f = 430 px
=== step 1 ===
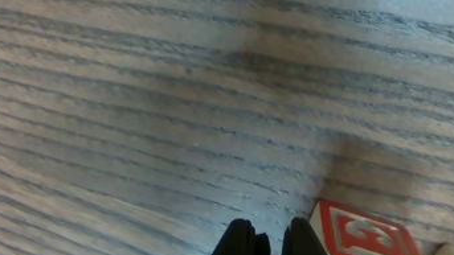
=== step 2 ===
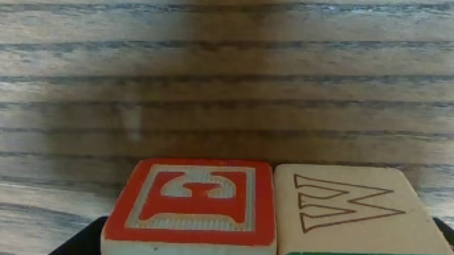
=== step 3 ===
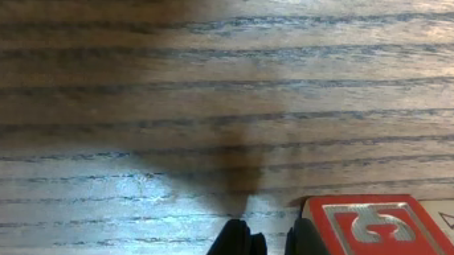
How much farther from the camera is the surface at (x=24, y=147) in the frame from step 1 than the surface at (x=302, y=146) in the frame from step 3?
4.8 centimeters
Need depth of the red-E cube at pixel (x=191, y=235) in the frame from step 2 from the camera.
7.6 centimeters
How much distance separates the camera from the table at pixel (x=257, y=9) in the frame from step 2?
8.6 centimeters
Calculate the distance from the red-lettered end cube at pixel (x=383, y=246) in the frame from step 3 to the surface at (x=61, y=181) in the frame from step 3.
7.0 centimeters
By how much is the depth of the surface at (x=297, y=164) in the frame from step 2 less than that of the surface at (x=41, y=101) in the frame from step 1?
4.1 centimeters
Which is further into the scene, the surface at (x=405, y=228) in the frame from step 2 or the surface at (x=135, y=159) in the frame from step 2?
the surface at (x=135, y=159) in the frame from step 2
